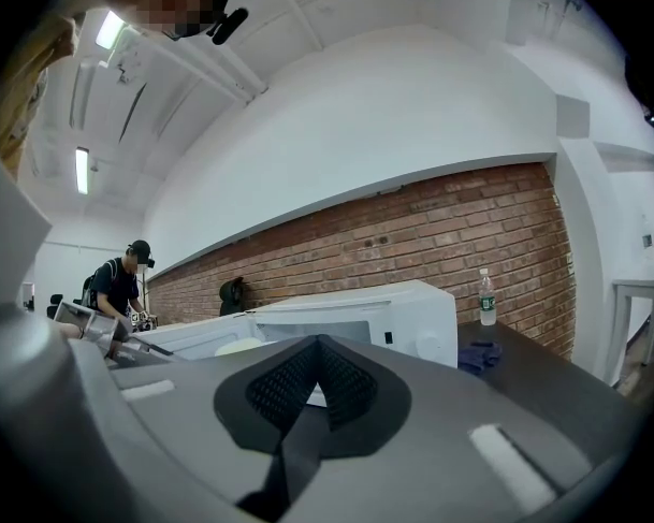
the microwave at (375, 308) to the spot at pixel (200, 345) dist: 35.2 centimetres
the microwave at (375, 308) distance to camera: 27.8 centimetres
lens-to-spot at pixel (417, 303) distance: 23.3 centimetres
